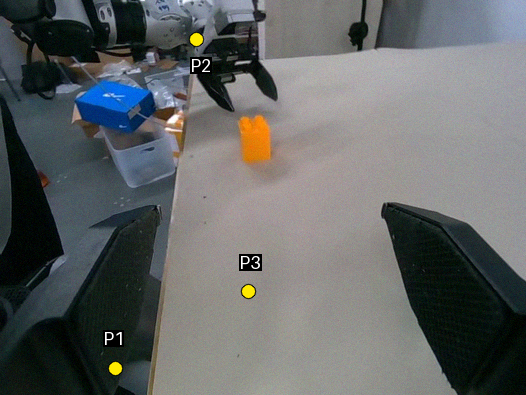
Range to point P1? 67 millimeters.
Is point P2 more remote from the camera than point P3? Yes.
